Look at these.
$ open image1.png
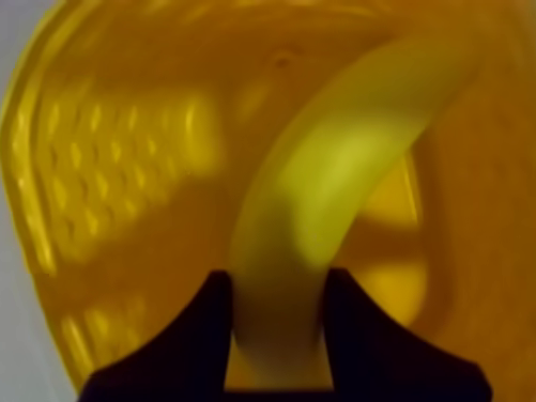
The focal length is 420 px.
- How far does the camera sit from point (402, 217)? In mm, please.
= 202
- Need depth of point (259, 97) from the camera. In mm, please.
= 195
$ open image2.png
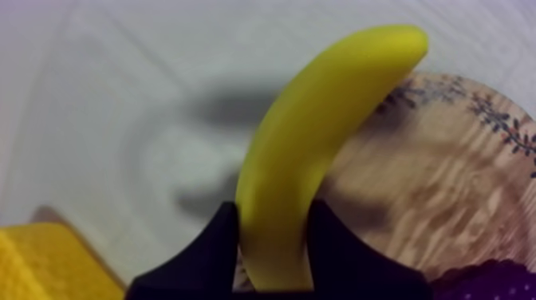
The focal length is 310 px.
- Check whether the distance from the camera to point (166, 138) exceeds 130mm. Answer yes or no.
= yes
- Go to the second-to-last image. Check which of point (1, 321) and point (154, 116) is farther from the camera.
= point (1, 321)
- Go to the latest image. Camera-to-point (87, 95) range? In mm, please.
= 288
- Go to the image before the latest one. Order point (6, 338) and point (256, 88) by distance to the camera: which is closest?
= point (256, 88)
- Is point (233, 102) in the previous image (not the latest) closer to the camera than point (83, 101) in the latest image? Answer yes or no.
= yes
